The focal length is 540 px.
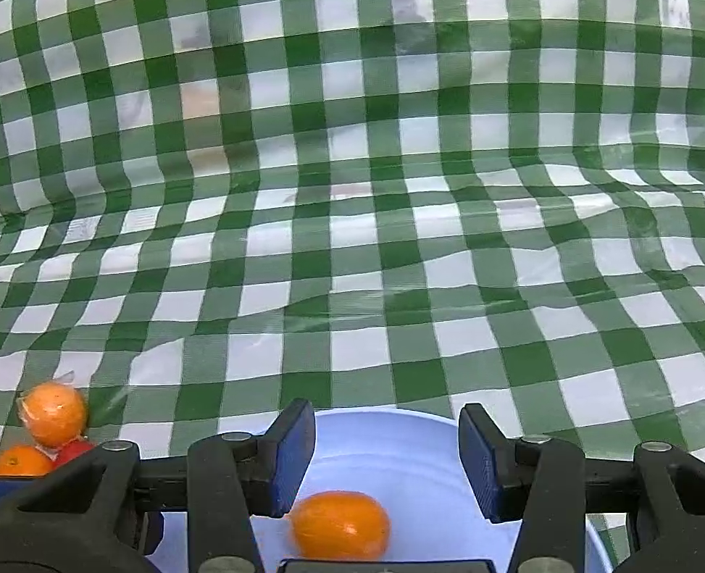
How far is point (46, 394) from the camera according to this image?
0.262 metres

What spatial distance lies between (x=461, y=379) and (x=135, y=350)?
0.657 feet

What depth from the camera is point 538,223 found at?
0.377 metres

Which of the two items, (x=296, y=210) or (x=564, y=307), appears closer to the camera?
(x=564, y=307)

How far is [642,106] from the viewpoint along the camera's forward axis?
1.407 ft

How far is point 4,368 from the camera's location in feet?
1.031

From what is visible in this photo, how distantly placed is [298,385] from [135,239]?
0.217m

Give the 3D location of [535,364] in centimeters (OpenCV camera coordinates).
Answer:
(10.0, 4.3, 28.4)

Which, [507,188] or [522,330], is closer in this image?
[522,330]

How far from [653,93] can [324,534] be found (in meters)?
0.456

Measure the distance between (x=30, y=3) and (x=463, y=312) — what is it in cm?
44.4

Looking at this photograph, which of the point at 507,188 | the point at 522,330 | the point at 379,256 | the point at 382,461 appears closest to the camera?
the point at 382,461

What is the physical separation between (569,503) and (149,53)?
17.88 inches

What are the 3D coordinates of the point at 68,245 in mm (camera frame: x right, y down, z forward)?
(-254, -36, 435)

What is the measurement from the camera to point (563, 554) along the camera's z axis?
5.9 cm

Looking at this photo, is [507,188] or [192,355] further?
[507,188]

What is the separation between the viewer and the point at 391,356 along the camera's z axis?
0.304 metres

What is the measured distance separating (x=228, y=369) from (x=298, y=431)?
0.201 meters

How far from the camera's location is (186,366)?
0.309 meters

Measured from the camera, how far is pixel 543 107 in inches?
17.16

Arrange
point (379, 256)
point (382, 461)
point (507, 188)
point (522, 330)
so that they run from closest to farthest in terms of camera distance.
1. point (382, 461)
2. point (522, 330)
3. point (379, 256)
4. point (507, 188)

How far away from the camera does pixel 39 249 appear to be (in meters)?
0.436

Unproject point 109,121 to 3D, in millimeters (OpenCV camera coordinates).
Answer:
(-218, -145, 431)
